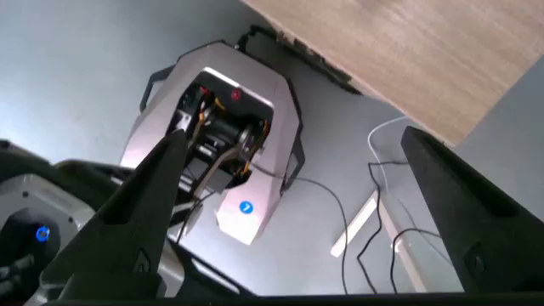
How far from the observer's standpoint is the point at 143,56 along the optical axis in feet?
3.627

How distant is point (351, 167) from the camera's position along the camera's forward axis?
107.6 centimetres

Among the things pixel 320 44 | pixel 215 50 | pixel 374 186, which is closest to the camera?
pixel 320 44

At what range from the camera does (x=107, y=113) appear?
3.864ft

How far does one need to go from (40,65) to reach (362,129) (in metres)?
1.371

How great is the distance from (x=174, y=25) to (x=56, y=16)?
523mm

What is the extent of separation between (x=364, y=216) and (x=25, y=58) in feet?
5.178

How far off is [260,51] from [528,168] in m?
1.016

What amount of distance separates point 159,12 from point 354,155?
93.3cm

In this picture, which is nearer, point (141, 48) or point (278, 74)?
point (278, 74)

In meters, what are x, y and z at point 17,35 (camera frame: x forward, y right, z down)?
(1.176, -1.073, -0.494)

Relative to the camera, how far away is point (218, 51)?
85.6 centimetres

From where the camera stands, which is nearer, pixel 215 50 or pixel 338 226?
pixel 215 50

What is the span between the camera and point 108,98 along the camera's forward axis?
1.164m

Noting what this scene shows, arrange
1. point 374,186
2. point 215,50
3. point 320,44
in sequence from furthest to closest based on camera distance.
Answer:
1. point 374,186
2. point 215,50
3. point 320,44

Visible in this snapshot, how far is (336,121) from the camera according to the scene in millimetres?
1044

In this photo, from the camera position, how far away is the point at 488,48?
28.3 centimetres

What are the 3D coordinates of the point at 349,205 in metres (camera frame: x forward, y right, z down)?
(1.108, 0.319, 0.216)

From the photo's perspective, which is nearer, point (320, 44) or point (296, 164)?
point (320, 44)

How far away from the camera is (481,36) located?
282 mm

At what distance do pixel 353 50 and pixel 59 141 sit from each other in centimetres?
139.6

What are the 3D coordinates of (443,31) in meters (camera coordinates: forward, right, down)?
(0.288, 0.181, -0.126)

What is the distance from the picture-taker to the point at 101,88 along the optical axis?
116.0 centimetres
